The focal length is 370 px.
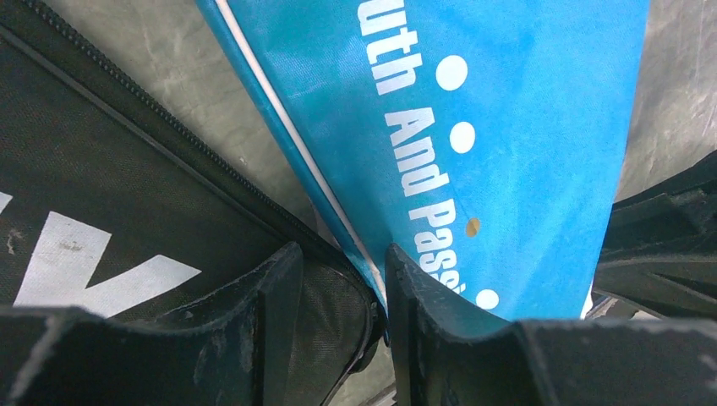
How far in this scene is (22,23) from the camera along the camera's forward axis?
93 millimetres

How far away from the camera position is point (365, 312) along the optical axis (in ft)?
0.567

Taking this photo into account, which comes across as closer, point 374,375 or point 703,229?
point 703,229

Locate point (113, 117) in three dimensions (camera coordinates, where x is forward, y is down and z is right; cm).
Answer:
(11.1, -2.7, -7.5)

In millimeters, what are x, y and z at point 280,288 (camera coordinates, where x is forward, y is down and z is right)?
(105, 24, -22)

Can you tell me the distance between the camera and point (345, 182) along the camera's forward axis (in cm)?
14.1

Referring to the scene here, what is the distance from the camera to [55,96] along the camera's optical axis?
104 millimetres

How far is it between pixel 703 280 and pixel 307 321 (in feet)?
0.575

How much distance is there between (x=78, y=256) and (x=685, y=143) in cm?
39.1

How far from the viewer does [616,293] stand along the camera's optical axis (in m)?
0.195

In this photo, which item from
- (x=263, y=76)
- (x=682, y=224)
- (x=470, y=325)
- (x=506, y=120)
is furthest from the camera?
(x=682, y=224)

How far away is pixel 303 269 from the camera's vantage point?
15.6 cm

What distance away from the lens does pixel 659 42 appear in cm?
22.8

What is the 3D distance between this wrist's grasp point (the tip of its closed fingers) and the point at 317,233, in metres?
0.018

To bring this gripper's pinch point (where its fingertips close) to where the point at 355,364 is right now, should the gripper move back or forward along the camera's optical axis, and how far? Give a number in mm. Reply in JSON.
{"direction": "forward", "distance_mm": 33}

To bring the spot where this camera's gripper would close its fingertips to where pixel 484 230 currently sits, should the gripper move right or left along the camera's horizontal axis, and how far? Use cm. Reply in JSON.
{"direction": "right", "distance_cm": 6.0}

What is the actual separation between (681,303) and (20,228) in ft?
0.883

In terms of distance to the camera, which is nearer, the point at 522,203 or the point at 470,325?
the point at 470,325

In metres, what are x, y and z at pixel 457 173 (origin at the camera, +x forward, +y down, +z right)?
(0.144, -0.012, 0.039)

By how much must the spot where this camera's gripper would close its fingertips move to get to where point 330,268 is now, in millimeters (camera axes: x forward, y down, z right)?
(11, 10, -6)

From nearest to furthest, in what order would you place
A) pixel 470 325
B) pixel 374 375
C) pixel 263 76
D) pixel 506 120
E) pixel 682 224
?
pixel 470 325
pixel 263 76
pixel 506 120
pixel 682 224
pixel 374 375

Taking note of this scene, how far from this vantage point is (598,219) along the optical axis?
0.168 meters

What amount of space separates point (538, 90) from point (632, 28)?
0.144 ft

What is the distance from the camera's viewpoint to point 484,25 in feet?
0.417

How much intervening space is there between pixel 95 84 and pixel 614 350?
0.134 meters

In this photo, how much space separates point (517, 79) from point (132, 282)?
157mm
